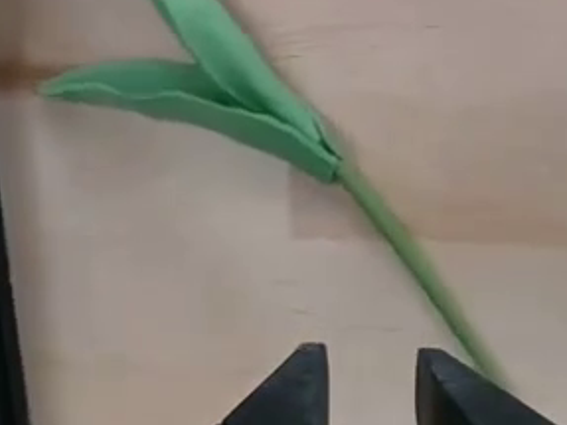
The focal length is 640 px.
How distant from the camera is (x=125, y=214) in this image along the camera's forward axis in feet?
0.683

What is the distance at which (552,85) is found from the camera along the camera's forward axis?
0.156 m

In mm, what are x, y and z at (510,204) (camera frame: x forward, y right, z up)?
(163, 59, 2)

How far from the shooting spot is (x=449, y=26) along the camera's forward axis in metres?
0.163

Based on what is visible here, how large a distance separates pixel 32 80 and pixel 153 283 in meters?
0.076

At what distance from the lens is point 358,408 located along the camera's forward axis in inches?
7.37

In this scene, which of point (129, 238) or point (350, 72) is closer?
point (350, 72)

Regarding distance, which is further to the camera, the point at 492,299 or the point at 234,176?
the point at 234,176

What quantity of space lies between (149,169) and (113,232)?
2.5 centimetres

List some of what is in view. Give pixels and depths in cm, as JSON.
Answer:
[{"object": "tulip stem", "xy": [419, 279], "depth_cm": 17.4}]

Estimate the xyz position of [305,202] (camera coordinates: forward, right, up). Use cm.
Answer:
(18.5, 0.6, 0.3)

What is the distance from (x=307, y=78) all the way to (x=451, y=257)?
0.206ft

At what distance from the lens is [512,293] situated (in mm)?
166

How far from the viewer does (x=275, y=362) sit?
7.72 inches

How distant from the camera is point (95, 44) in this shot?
203 millimetres

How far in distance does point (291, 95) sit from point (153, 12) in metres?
0.049

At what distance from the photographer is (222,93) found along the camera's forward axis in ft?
0.622

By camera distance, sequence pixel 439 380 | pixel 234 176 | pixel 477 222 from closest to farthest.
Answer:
pixel 439 380 → pixel 477 222 → pixel 234 176
